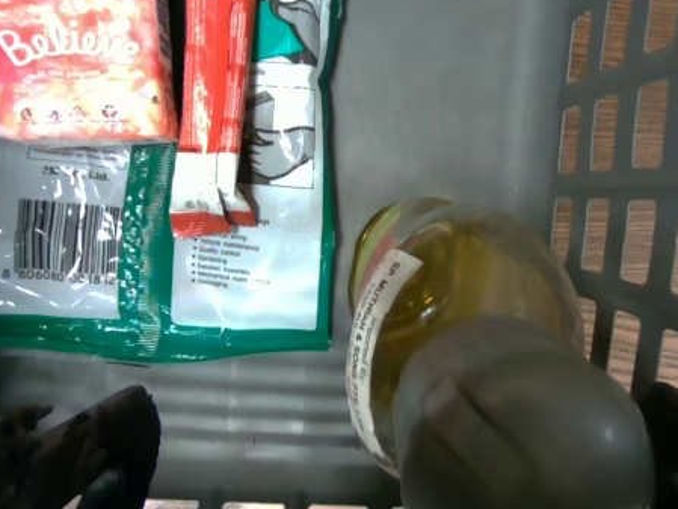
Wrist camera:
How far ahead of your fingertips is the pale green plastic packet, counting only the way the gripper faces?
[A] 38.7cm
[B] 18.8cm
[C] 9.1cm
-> [C]
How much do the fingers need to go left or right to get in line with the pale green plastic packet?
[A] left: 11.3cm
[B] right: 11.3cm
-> [A]
